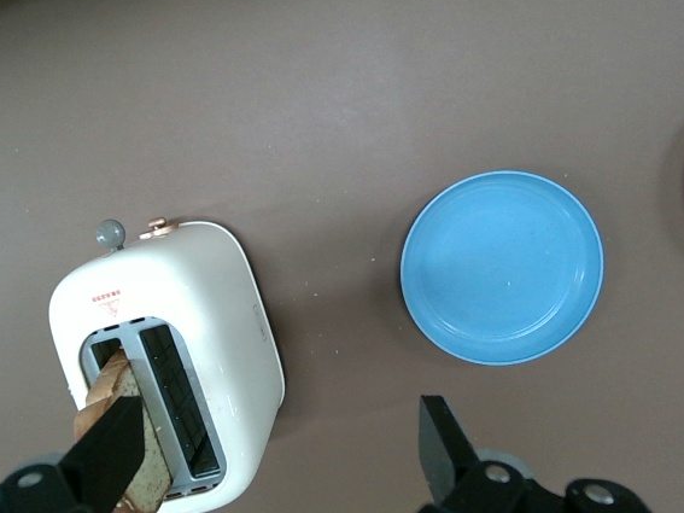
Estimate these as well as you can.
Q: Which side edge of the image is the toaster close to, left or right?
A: left
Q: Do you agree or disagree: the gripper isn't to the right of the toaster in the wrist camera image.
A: disagree
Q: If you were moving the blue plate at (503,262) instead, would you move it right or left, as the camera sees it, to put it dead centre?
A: left
